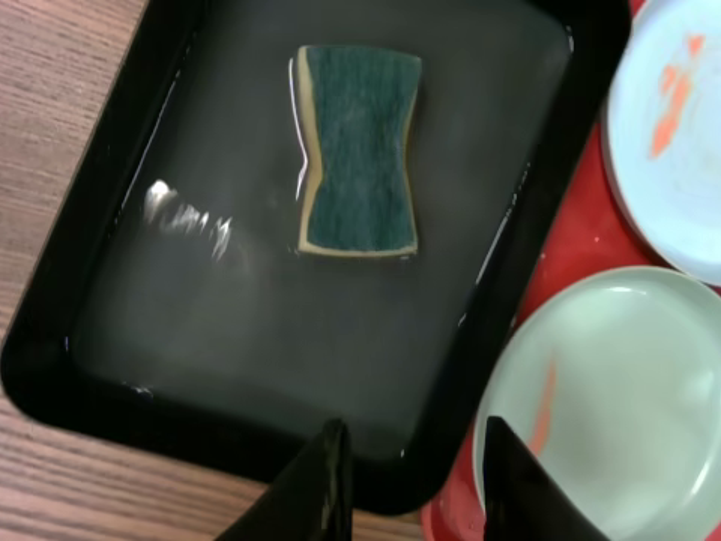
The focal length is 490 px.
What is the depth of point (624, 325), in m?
0.286
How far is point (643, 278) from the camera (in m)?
0.277
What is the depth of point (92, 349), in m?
0.218
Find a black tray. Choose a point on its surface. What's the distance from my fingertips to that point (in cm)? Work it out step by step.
Where the fingertips would meet: at (415, 444), depth ≈ 9.5 cm
Black tray: at (188, 353), depth ≈ 22.9 cm
Ahead = object depth - fingertip depth = 22.9 - 9.5 = 13.4 cm
Right of the fingertips ≈ -10.9 cm
Down from the fingertips ≈ 0.5 cm
Total distance = sqrt(ahead^2 + right^2 + down^2) = sqrt(13.4^2 + (-10.9)^2 + 0.5^2) = 17.3 cm
